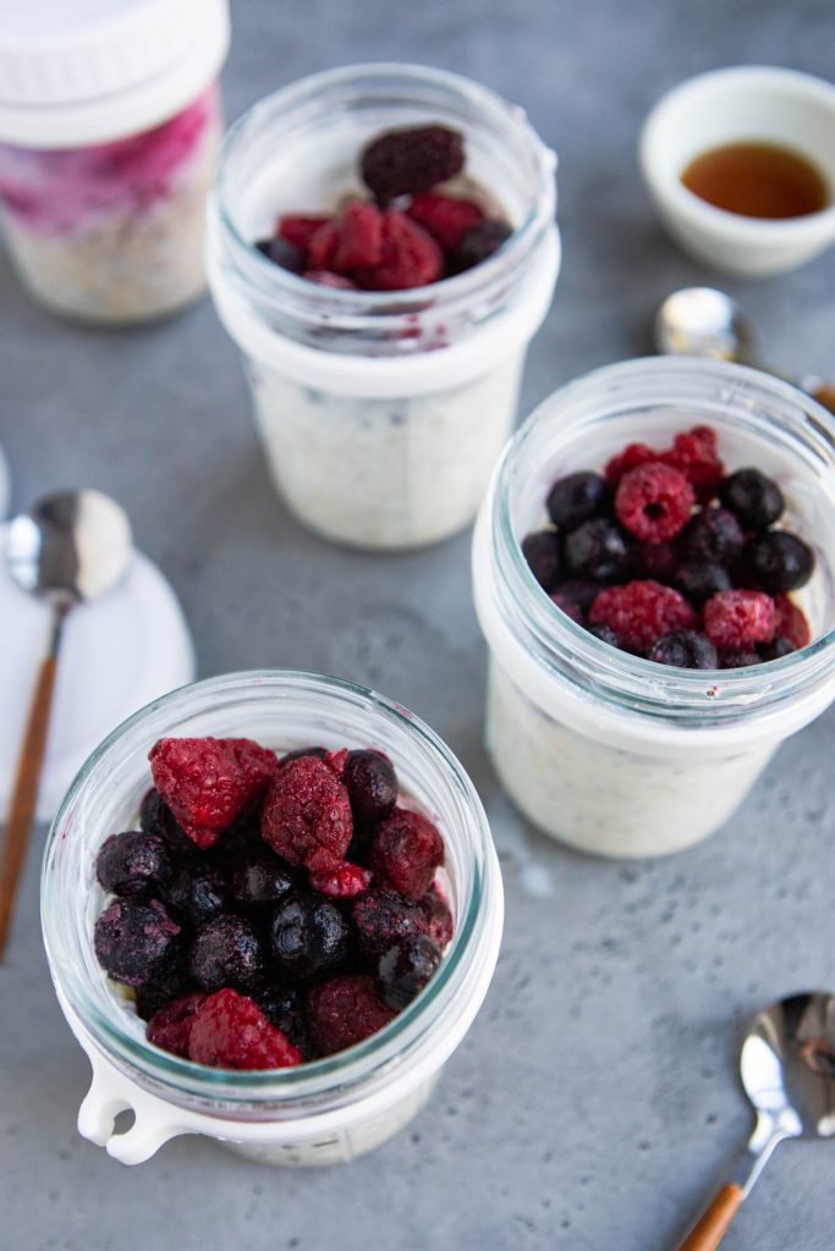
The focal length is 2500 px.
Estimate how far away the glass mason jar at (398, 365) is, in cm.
65.1
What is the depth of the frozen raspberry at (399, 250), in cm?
63.9
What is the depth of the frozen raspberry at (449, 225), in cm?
65.5
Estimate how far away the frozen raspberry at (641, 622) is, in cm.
58.2
